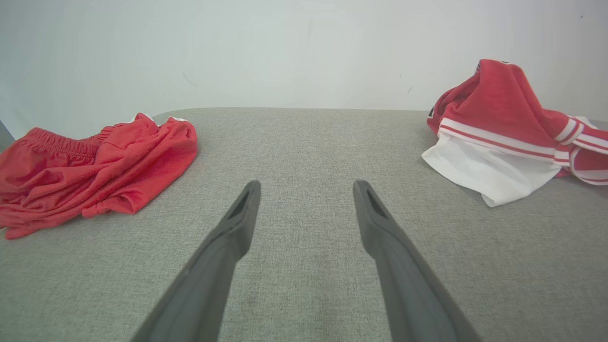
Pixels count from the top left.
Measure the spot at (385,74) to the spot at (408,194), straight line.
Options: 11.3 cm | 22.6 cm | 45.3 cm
45.3 cm
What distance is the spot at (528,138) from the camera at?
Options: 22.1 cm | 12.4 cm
22.1 cm
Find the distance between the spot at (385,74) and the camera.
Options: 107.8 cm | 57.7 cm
57.7 cm
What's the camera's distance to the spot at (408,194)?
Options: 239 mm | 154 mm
239 mm
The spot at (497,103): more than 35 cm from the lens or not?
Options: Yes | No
No
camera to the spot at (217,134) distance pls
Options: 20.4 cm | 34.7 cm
34.7 cm
